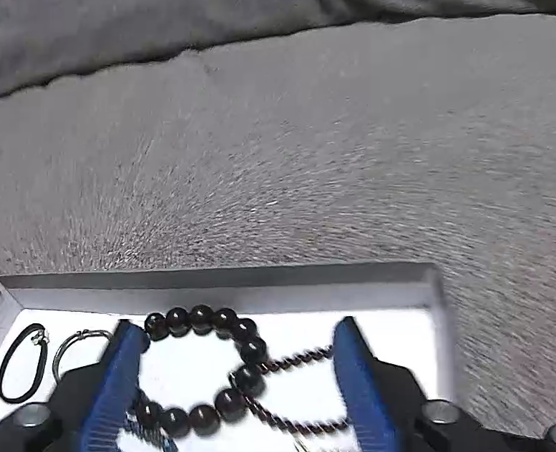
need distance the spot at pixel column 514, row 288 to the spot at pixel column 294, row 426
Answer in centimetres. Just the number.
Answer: 13.6
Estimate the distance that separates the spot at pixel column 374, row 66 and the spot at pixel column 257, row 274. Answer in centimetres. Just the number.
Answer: 29.9
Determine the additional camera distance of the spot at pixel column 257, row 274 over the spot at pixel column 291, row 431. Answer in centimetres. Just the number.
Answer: 3.7
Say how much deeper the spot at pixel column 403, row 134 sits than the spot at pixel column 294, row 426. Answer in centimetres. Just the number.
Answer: 14.7
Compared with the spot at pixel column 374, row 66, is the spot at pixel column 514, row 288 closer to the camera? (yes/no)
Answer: Yes.
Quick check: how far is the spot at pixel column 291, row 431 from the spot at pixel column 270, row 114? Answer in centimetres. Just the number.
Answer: 29.3
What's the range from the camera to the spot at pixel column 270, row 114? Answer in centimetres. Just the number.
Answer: 40.2
